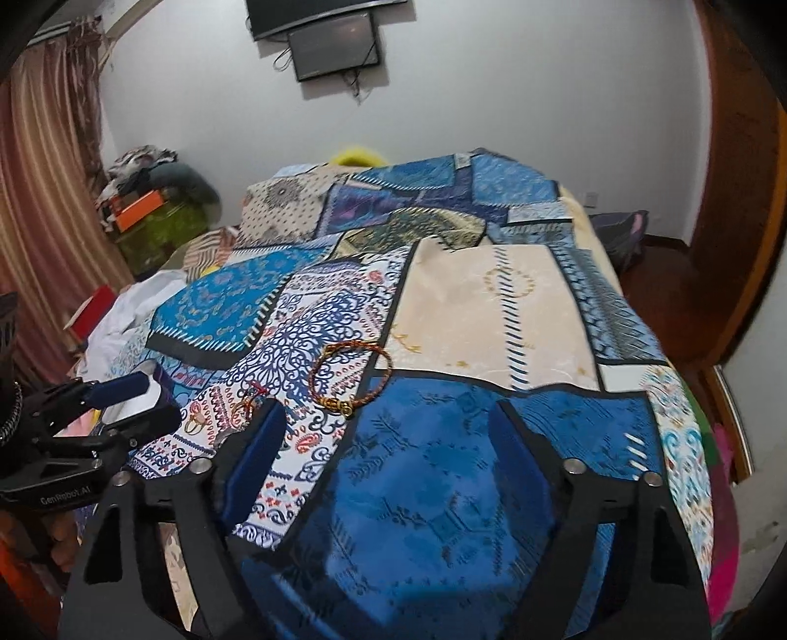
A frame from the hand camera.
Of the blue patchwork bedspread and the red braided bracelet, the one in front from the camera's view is the blue patchwork bedspread.
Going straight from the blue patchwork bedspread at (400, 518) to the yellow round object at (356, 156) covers 1514 millimeters.
